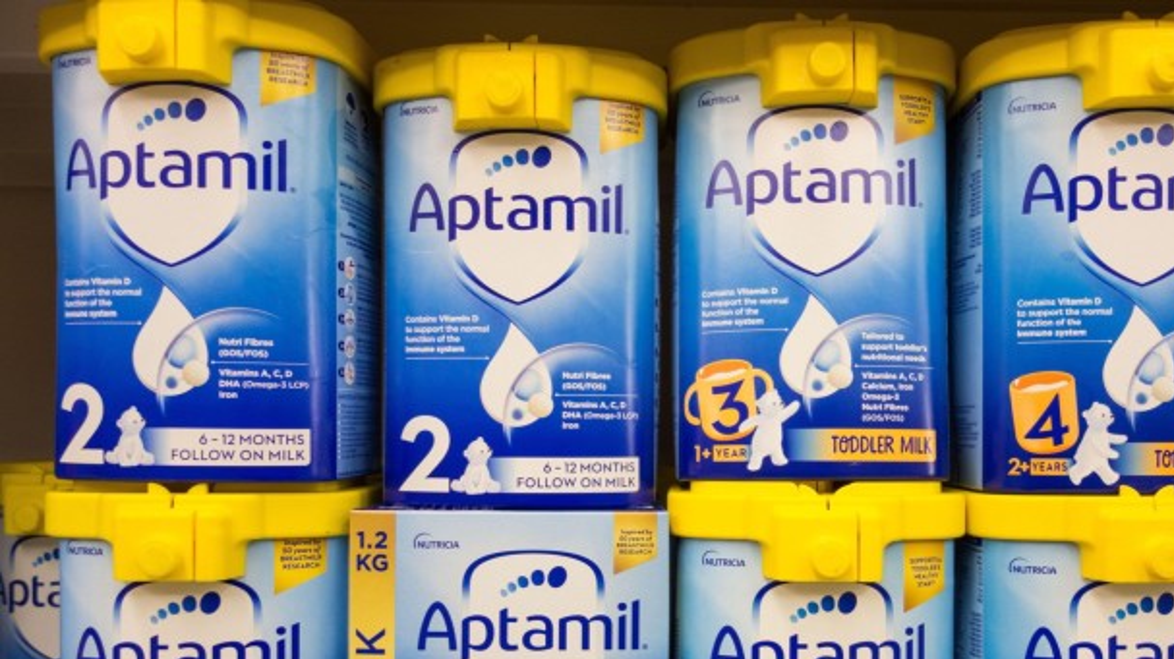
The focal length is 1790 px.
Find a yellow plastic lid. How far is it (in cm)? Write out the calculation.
Position in the image: (198, 524)
Edge pixels: (47, 532), (376, 501)
Size in pixels = sqrt((376 - 47)**2 + (532 - 501)**2) = 330 px
Actual size ~ 13.1 cm
Distance = focal length * actual size / size in pixels = 1790 * 13.1 / 330 = 71.1 cm
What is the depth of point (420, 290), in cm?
73.9
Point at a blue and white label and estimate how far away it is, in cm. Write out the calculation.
Position in the image: (215, 275)
Edge pixels: (219, 476), (234, 58)
Size in pixels = sqrt((234 - 219)**2 + (476 - 58)**2) = 418 px
Actual size ~ 16.9 cm
Distance = focal length * actual size / size in pixels = 1790 * 16.9 / 418 = 72.4 cm
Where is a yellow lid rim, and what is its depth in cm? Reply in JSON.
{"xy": [1082, 41], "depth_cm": 72.4}
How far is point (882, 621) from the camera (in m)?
0.729
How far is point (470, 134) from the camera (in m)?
0.739
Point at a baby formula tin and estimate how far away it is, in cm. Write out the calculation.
Position in the image: (1105, 256)
Edge pixels: (1097, 491), (1116, 24)
Size in pixels = sqrt((1116 - 1097)**2 + (491 - 24)**2) = 467 px
Actual size ~ 19.2 cm
Distance = focal length * actual size / size in pixels = 1790 * 19.2 / 467 = 73.6 cm
